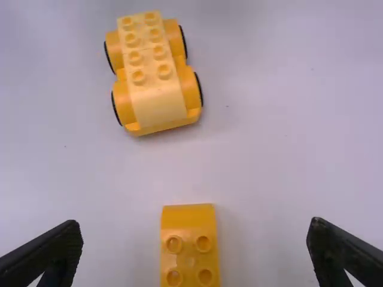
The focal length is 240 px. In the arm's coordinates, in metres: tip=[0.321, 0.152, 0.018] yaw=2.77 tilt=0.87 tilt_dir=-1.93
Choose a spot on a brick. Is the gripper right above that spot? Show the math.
Brick: at (189, 247)
Where the gripper would land: (195, 235)
Offset right in the image ≈ -0.003 m
Offset up in the image ≈ -0.006 m
Image right, in the arm's axes = (cos(yaw), sin(yaw)) = (cos(2.77), sin(2.77)) = (-0.932, 0.363)
Image up, in the arm's axes = (-sin(yaw), cos(yaw)) = (-0.363, -0.932)
Move = offset right · image right + offset up · image up = -0.003 · (-0.932, 0.363) + (-0.006) · (-0.363, -0.932) = (0.005, 0.005) m
Target = tip + move = (0.321, 0.152) + (0.005, 0.005) = (0.326, 0.157) m
Distance to move = √(0.005² + 0.005²) = 0.007 m
Lined up (within 0.02 m)? 0.007 < 0.02, so yes
